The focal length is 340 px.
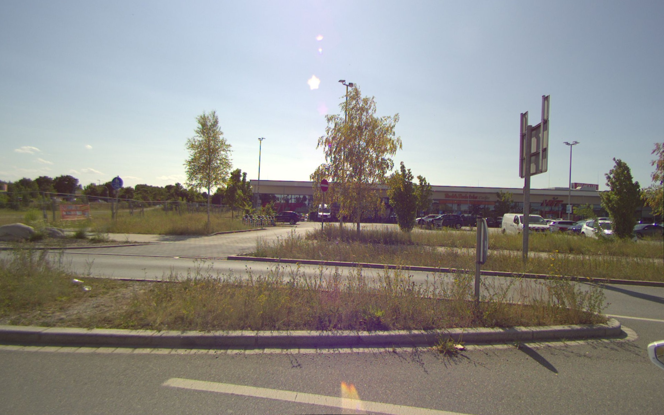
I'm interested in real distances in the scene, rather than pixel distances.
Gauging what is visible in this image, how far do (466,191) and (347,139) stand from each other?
5087 centimetres

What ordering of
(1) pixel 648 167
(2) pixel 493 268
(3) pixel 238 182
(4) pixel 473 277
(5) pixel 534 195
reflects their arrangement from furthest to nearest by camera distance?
(5) pixel 534 195
(3) pixel 238 182
(1) pixel 648 167
(2) pixel 493 268
(4) pixel 473 277

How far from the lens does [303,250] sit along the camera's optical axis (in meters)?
10.7

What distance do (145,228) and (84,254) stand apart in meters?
6.71

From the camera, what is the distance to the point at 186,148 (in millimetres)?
19869

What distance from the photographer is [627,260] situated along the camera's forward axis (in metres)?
9.75

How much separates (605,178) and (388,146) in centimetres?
1388

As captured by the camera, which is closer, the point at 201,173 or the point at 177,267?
the point at 177,267

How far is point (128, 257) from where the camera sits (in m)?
9.46

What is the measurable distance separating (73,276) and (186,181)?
14648mm

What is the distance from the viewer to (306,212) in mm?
52598

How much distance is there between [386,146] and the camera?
58.0ft

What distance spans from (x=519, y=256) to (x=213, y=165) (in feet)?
52.0

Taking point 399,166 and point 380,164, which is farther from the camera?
point 399,166

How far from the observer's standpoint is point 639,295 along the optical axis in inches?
262

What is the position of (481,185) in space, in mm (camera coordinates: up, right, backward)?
(4048, 25252, -58307)

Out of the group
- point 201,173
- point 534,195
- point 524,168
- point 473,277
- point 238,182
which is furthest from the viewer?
point 534,195

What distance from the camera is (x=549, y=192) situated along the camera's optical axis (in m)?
62.5

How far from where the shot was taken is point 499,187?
191 feet

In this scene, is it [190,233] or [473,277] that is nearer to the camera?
[473,277]

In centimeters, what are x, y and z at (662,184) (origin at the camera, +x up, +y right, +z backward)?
(109, 1473, -1528)

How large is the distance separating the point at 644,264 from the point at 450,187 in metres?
50.9

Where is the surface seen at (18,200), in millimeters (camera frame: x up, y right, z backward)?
(2071, -68538, -73785)
